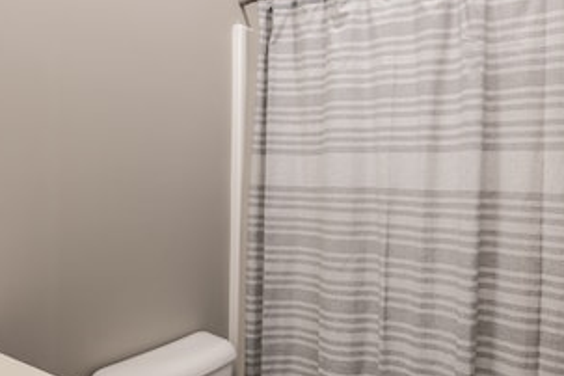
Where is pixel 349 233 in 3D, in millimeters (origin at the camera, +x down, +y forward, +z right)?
(143, 1629, 210)

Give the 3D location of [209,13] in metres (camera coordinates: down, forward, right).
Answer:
(-0.60, 1.68, -0.25)

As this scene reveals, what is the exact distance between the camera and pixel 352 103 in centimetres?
161

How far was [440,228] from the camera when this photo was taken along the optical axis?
4.76 ft

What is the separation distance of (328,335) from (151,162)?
798mm

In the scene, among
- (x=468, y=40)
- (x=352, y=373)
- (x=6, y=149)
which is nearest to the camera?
(x=6, y=149)

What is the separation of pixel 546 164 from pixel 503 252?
0.25m

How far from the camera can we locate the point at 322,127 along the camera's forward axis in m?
1.68

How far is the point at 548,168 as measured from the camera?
1293 millimetres

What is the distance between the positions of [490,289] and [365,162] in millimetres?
506

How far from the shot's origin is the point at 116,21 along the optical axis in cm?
137

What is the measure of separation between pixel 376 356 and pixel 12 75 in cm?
130

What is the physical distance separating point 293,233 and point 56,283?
785mm

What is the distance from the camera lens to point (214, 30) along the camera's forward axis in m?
1.71

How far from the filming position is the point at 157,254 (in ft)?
5.03

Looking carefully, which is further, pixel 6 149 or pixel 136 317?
pixel 136 317

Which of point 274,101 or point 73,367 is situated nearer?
point 73,367

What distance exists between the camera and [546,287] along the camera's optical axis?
4.31 ft

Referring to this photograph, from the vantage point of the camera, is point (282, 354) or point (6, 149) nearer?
point (6, 149)

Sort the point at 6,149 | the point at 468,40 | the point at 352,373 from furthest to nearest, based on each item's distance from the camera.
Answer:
the point at 352,373
the point at 468,40
the point at 6,149

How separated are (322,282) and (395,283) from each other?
24cm

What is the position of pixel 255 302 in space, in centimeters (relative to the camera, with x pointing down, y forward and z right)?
(41, 182, -10)

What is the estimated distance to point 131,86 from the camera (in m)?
1.42
